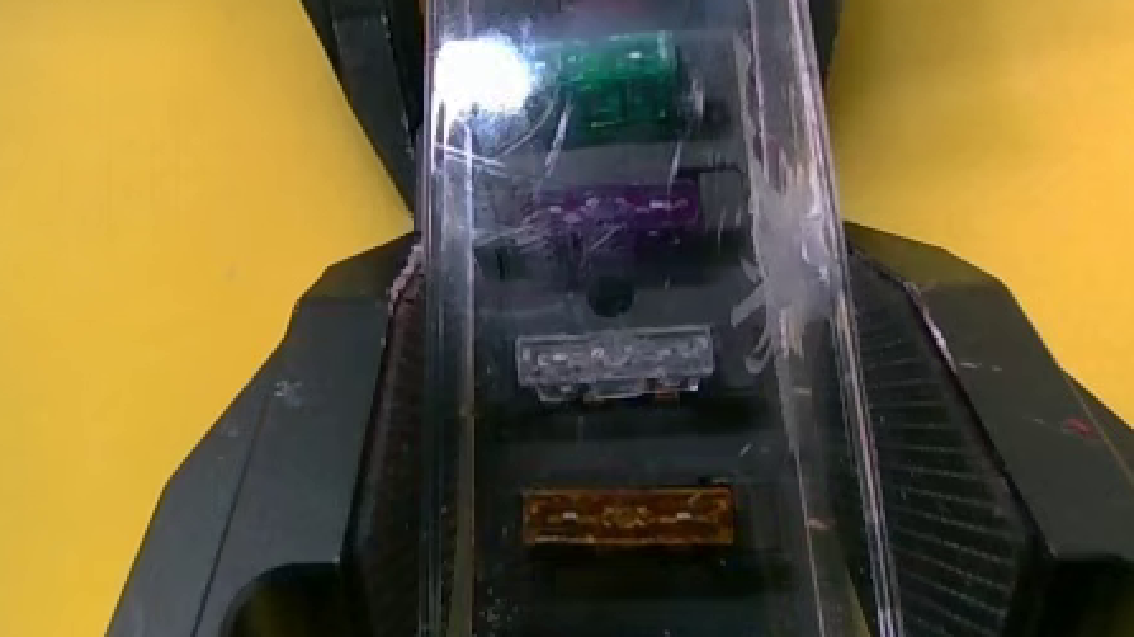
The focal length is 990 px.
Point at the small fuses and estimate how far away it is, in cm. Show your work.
Pixel: (620, 369)
Endpoints: (516, 372), (711, 357)
Span in the image = sqrt((711 - 516)^2 + (372 - 357)^2) = 196 px
Actual span: about 1.7 cm
Depth = focal length * actual span / span in the image = 990 * 1.7 / 196 = 8.6 cm
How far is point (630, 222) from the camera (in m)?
0.091
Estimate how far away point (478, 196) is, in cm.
9.4
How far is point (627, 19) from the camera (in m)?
0.101
